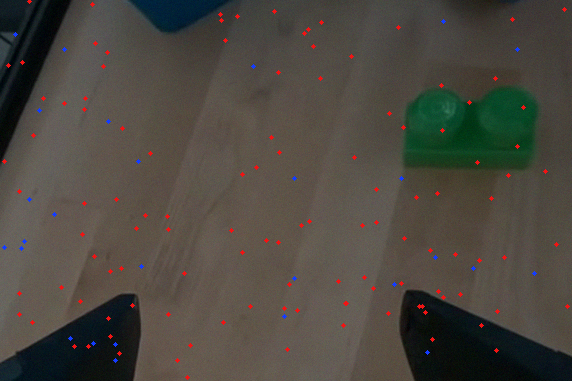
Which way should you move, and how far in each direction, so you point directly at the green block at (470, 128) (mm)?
right 109 mm, up 22 mm
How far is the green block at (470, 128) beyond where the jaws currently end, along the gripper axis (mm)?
~147 mm
